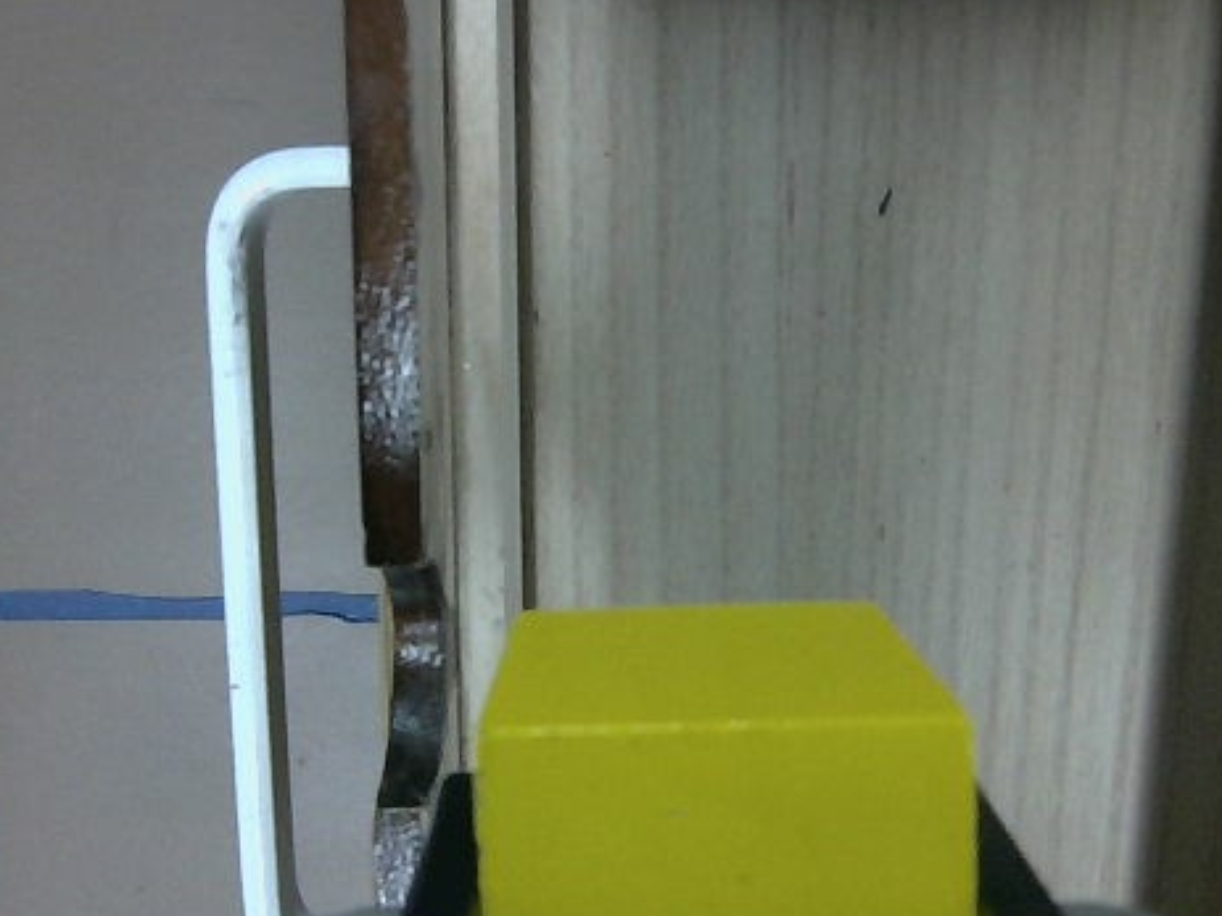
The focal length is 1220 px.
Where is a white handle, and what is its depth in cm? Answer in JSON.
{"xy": [273, 904], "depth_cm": 24.0}
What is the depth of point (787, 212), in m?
0.249
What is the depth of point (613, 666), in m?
0.137
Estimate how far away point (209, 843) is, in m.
0.400
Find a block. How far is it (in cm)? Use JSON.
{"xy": [724, 793], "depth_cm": 11.9}
